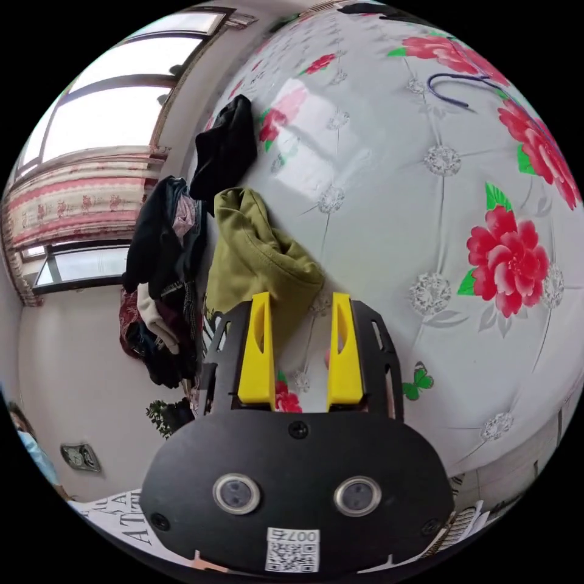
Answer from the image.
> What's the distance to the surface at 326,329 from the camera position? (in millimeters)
Approx. 174 millimeters.
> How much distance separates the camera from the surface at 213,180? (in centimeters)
Approx. 30.1 centimeters.
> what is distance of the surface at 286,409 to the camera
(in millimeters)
Approx. 219 millimeters.
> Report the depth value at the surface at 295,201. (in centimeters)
Approx. 19.2 centimeters.
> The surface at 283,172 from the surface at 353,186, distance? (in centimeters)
Approx. 12.4 centimeters.
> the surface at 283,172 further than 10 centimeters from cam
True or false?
True.
